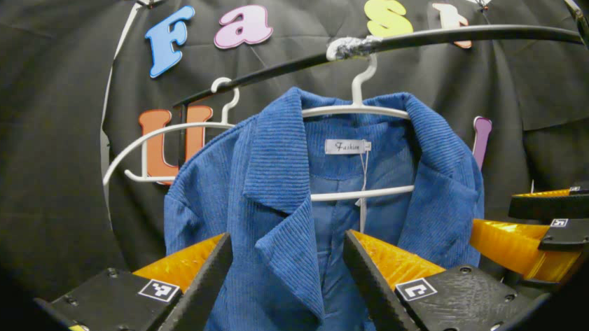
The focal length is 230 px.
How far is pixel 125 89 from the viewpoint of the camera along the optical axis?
638 millimetres

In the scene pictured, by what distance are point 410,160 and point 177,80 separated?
76.4 cm

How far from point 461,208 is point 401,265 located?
120mm

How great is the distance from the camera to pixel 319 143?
204 mm

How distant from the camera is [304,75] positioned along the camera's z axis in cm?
63.4

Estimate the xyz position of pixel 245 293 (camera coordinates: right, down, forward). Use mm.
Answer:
(-48, 148, 188)

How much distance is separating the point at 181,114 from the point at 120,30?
716 millimetres

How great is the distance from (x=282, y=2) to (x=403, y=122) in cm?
78.1

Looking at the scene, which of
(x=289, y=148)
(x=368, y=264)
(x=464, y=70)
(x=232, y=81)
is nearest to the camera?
(x=368, y=264)

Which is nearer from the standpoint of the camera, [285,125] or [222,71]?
[285,125]

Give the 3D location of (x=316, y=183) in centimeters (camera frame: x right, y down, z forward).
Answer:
(2.1, 1.9, 20.6)

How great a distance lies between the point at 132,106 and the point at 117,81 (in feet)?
0.558

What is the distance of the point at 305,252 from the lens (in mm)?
181

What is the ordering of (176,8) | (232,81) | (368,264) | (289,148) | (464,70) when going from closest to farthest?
(368,264), (289,148), (232,81), (464,70), (176,8)

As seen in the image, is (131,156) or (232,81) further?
(131,156)

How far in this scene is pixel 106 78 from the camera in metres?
0.566

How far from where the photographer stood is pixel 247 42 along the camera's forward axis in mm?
636

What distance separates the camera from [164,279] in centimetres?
8.2

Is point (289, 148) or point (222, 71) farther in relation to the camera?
point (222, 71)

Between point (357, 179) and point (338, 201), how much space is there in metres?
0.030

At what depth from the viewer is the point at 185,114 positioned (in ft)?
1.481

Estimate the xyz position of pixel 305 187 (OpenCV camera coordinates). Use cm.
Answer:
(0.9, 2.1, 18.5)

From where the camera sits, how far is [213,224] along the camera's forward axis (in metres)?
0.201
